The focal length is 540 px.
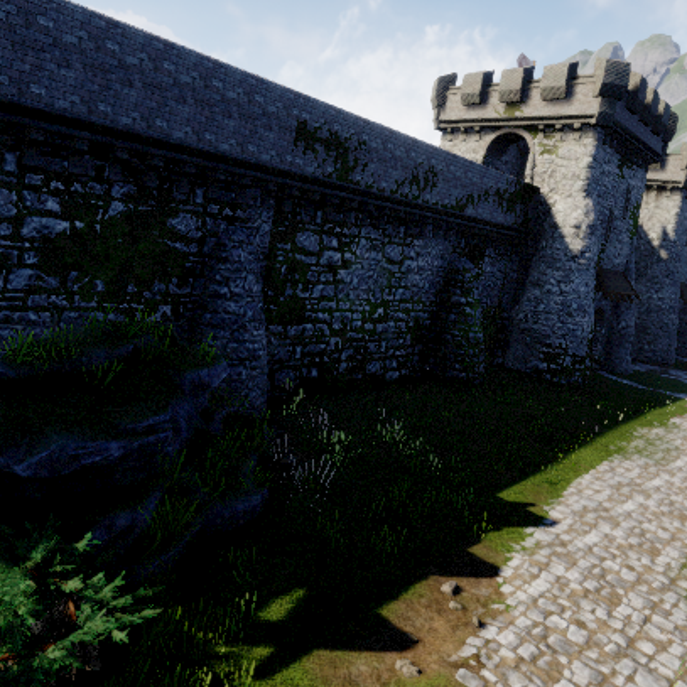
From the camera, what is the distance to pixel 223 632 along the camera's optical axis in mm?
8623

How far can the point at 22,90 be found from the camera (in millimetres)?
10944

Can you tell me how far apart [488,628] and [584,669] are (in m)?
1.41

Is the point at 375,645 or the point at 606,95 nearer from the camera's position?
the point at 375,645

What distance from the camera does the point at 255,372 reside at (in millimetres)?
16550

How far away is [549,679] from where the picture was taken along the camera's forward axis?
8.65 m

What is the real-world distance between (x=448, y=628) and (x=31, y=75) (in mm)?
13587

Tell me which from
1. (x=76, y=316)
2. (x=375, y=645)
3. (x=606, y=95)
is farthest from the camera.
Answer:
(x=606, y=95)

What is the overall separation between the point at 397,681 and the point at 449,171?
19774mm

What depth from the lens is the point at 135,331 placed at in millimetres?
11781

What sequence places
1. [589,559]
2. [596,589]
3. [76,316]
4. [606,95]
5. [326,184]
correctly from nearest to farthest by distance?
[596,589] → [589,559] → [76,316] → [326,184] → [606,95]

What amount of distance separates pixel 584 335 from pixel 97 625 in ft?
91.2

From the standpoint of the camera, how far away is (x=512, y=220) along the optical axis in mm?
28418

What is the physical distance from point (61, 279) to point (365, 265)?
38.0ft

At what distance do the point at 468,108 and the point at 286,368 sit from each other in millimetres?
22014

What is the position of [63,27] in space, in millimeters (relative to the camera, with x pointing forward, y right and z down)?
(11104, -6360, -7177)

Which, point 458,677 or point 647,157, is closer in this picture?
point 458,677

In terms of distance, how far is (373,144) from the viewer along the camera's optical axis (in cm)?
1933

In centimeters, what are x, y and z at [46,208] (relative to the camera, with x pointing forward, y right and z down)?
(1248, -719, -332)

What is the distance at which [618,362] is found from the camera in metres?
35.8

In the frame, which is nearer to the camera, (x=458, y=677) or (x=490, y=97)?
(x=458, y=677)

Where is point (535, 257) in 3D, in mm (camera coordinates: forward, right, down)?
(30384, 10806, -5078)

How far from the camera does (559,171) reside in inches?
1147
